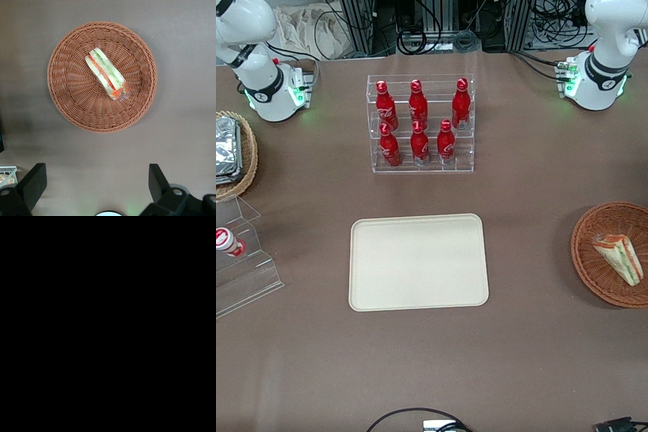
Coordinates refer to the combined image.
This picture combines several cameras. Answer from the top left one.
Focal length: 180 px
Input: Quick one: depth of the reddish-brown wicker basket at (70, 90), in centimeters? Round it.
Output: About 52 centimeters.
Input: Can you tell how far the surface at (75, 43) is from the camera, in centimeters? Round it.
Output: About 47 centimeters.
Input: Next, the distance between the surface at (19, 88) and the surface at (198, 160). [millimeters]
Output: About 618 millimeters.
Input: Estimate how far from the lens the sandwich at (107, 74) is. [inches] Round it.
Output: About 16 inches.
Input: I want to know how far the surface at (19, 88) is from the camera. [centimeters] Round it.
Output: About 55 centimeters.
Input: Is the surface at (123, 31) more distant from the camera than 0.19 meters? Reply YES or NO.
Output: YES.
